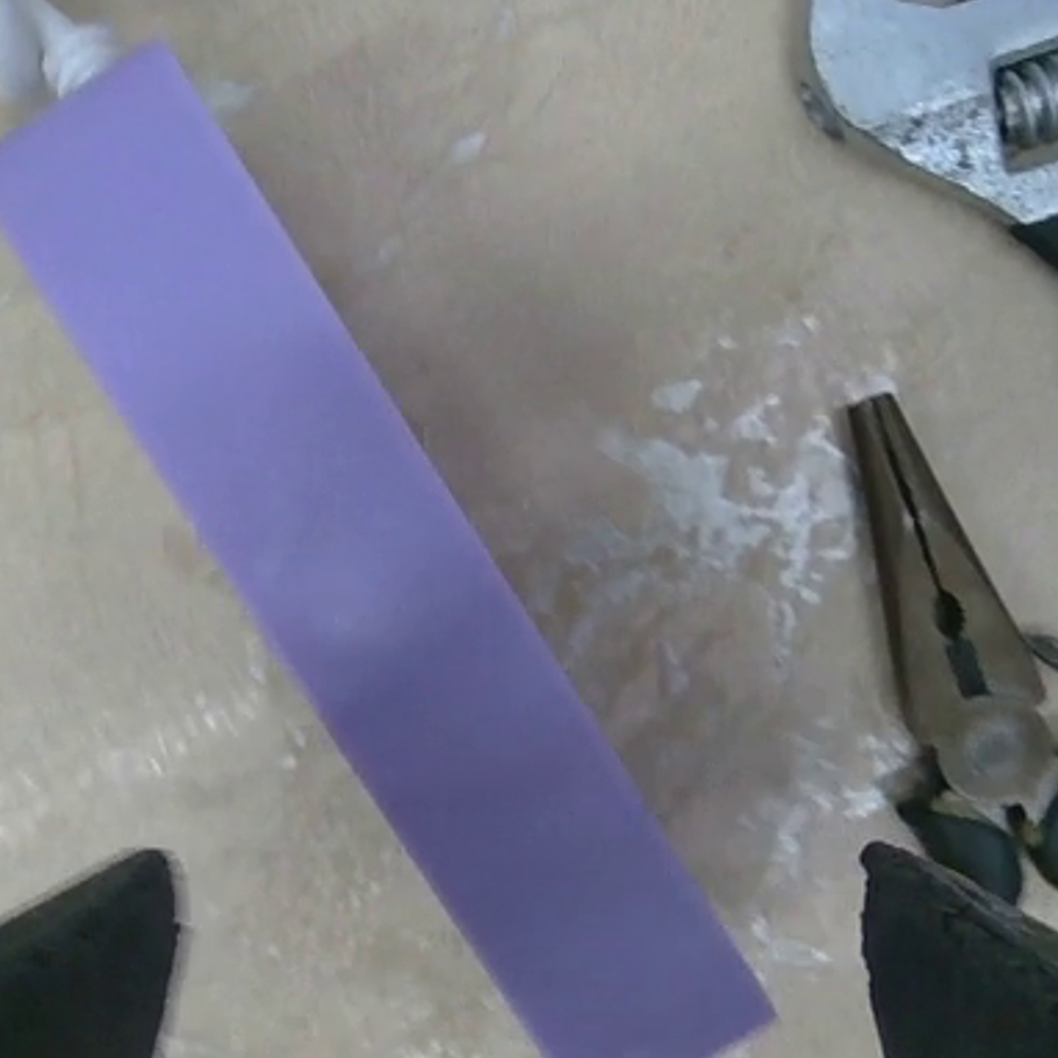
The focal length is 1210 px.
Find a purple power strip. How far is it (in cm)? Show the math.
Pixel: (117, 189)
Opposite edges: (275, 649), (469, 526)
Size in the image = sqrt((469 - 275)^2 + (649 - 526)^2) = 230 px
True size: about 3.1 cm
Depth = focal length * true size / size in the image = 1210 * 3.1 / 230 = 16.3 cm
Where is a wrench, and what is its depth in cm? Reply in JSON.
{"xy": [990, 90], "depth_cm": 17.9}
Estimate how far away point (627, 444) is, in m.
0.202
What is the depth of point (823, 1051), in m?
0.218
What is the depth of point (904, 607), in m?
0.193
